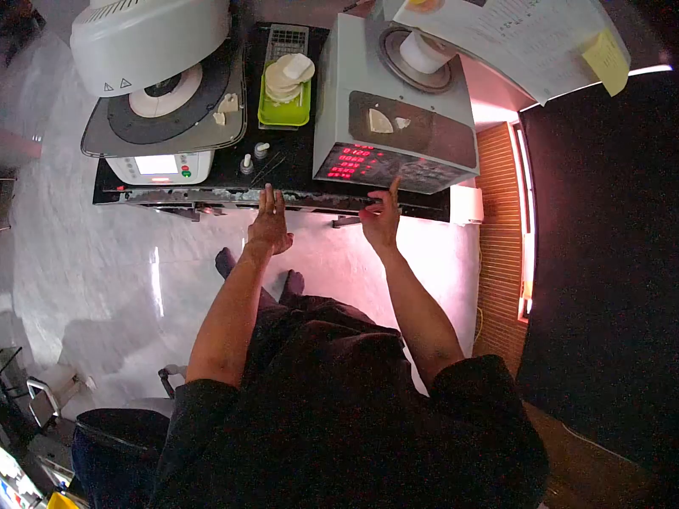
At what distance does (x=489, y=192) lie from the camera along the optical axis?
1.511 meters

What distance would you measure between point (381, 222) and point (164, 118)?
0.482 m

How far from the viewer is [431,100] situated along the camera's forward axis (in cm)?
43.4

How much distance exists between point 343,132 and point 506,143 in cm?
148.3

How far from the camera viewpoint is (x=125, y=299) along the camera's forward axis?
1.013 m

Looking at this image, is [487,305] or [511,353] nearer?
[511,353]

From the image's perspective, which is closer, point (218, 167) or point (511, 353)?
point (218, 167)

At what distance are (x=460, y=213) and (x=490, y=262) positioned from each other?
0.405 meters

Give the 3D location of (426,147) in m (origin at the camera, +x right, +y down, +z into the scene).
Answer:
(0.163, -0.197, 0.434)

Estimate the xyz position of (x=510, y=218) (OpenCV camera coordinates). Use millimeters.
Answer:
(1091, -236, 1381)

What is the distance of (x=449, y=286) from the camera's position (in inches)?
63.37

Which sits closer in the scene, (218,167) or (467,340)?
(218,167)

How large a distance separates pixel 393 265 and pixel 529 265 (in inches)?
52.52

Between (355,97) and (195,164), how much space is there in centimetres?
33.3

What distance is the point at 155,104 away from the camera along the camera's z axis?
1.112 ft

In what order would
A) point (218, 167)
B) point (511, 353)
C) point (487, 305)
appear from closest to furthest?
point (218, 167) < point (511, 353) < point (487, 305)

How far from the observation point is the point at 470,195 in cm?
152.8

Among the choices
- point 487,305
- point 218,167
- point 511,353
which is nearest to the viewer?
point 218,167

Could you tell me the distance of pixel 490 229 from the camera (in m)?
1.563

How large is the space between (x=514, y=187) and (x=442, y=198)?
1.045 metres

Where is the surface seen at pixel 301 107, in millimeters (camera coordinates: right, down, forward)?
(-74, -306, 473)

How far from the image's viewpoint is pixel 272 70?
406mm

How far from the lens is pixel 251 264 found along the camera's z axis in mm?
413
